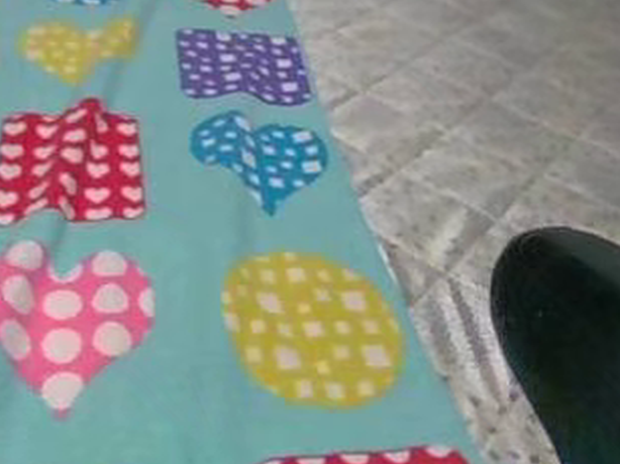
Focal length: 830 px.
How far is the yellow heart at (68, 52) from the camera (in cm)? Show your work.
Actual span ≈ 10.9 cm
Opposite edges: (25, 56), (136, 47)
Span in pixels = sqrt((136 - 25)^2 + (56 - 47)^2) = 111 px
Distance = focal length * actual span / span in pixels = 830 * 10.9 / 111 = 81.5 cm
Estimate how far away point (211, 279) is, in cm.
58.1
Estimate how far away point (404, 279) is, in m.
0.62
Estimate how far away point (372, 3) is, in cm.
99.1
